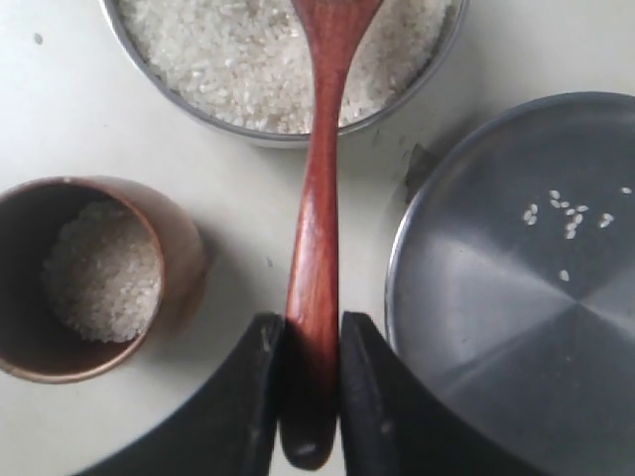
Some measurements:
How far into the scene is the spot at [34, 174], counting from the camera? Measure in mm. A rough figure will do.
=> 231 mm
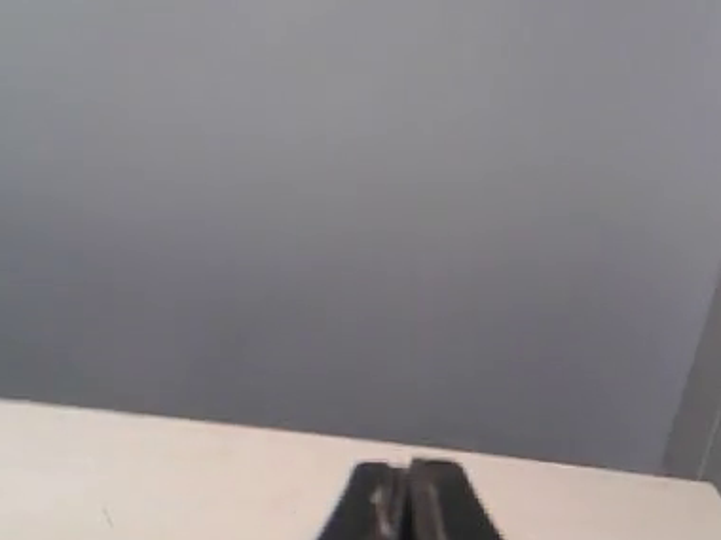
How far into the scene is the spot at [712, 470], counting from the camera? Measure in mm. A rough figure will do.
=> 1111 mm
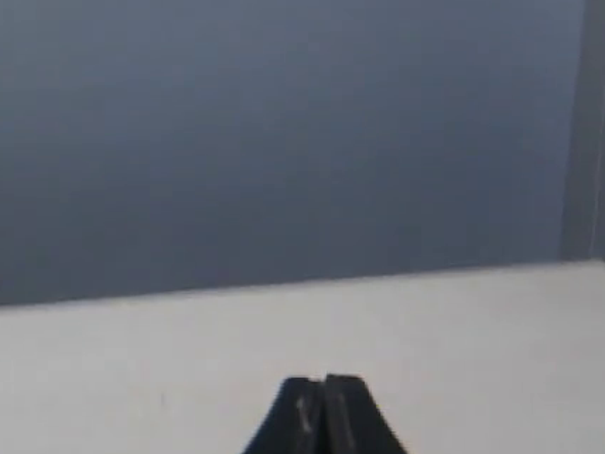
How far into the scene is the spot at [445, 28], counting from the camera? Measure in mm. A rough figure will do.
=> 899 mm
